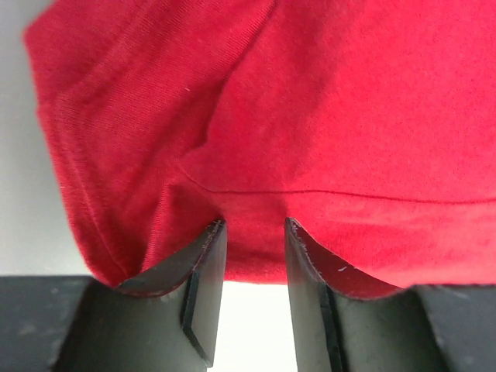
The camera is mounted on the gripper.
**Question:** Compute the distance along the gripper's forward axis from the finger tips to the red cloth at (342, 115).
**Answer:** 1.9 centimetres

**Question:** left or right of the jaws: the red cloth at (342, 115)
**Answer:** Right

